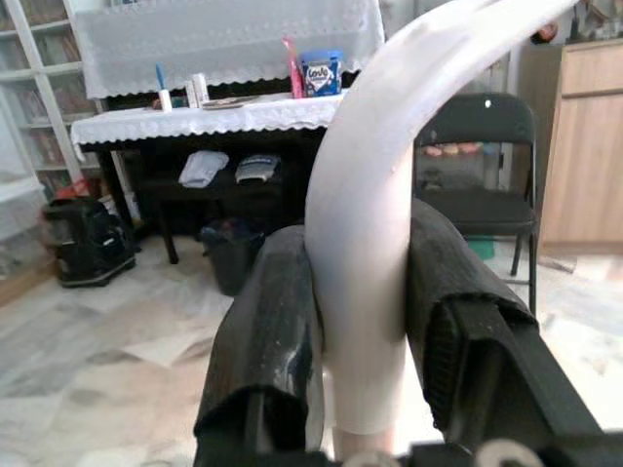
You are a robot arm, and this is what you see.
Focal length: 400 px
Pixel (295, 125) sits 154.0cm from the camera.
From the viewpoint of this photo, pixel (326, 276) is 7.5cm away.
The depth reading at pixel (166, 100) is 167.1cm.
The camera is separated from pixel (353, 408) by 9.4cm.
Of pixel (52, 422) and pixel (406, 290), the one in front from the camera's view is pixel (406, 290).
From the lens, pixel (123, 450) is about 99.1cm away.
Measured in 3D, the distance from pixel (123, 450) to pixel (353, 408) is 114.0cm.
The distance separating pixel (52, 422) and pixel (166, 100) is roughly 124.6cm.
